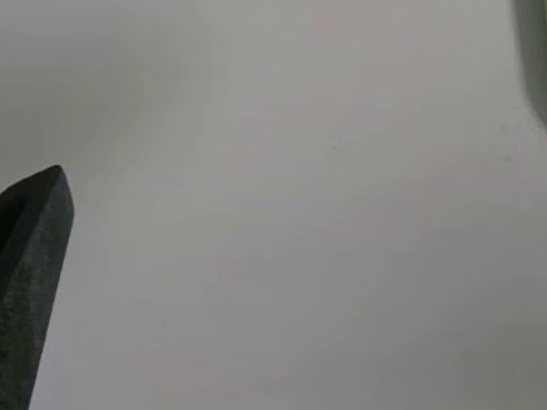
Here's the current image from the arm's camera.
Input: Distance from camera to the spot at pixel (198, 89): does it exceed 10 centimeters? Yes or no?
Output: Yes
Input: I'd like the distance from the camera to the spot at pixel (203, 120). Answer in centimetres. Digits only.
Output: 27.1
Input: From the camera, how far is the spot at pixel (478, 111) in centimetres? Digits only.
Output: 27.7
Input: Let me know the depth of the spot at pixel (342, 130). Answer in centimetres. Digits only.
Output: 27.4
Input: Tell me how far into the scene the spot at pixel (74, 124) sits, measured from the camera. Answer in centimetres. Digits only.
Output: 26.9
